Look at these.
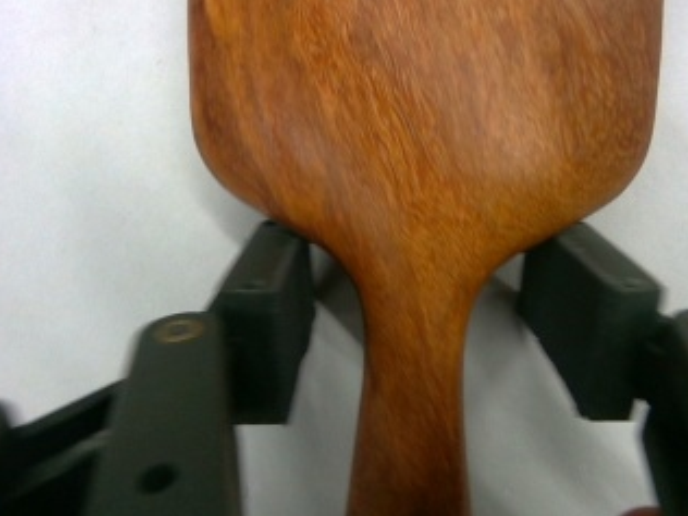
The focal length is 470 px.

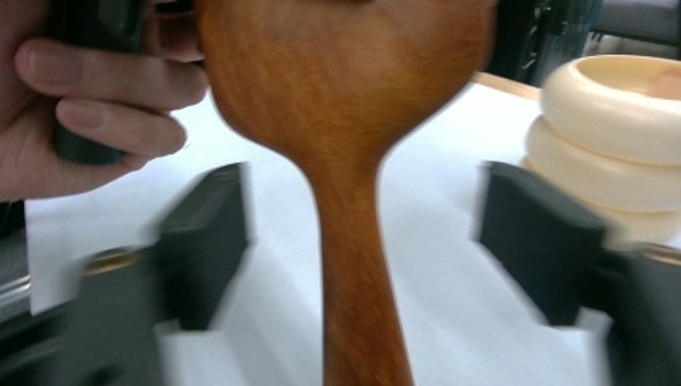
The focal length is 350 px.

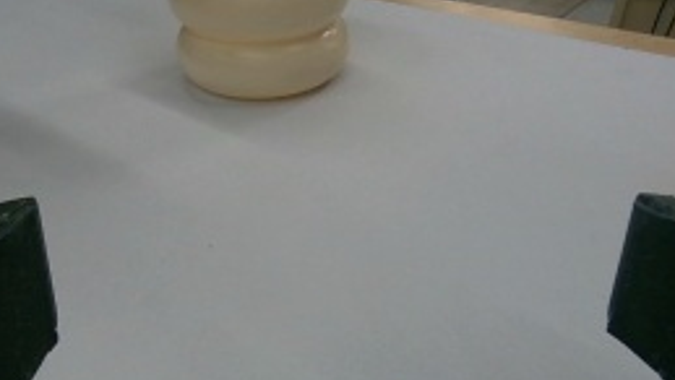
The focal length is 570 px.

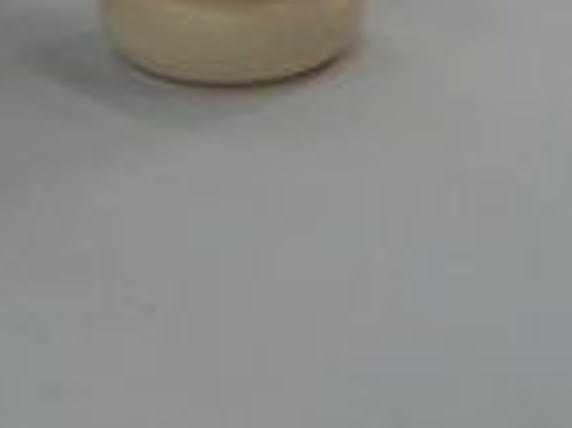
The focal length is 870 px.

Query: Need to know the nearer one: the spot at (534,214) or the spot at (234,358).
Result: the spot at (234,358)
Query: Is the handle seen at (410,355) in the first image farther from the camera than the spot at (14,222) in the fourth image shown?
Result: no
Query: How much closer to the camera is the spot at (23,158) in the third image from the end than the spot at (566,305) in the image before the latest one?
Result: 2.0 inches
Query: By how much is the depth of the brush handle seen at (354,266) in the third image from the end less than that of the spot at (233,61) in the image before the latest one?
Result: 8.5 inches
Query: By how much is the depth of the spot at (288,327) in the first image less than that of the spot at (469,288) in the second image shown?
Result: 5.2 inches
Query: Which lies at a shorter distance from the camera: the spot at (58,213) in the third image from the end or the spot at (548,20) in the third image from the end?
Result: the spot at (58,213) in the third image from the end
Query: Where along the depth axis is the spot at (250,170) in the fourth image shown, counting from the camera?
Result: ~10.8 inches
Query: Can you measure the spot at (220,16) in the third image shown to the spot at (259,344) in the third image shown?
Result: ~7.3 inches
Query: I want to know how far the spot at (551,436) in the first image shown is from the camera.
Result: ~3.9 inches
